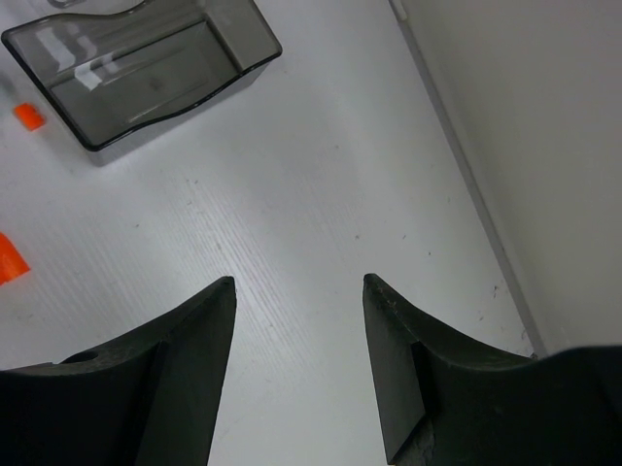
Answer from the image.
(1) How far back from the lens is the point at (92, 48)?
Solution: about 29.1 cm
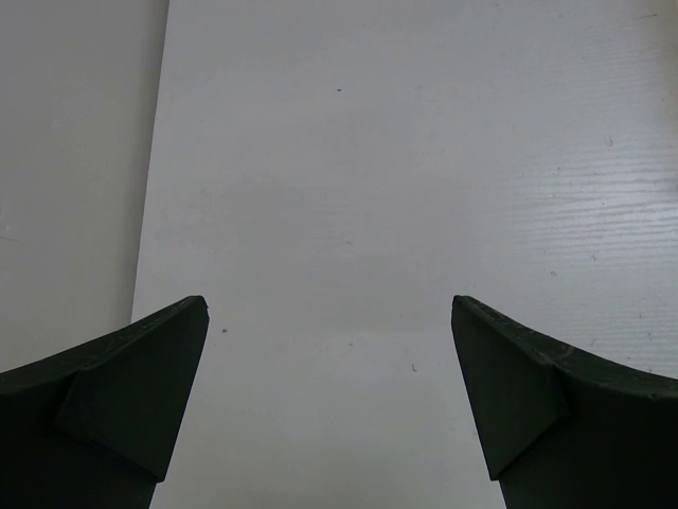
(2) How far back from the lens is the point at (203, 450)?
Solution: about 30.9 cm
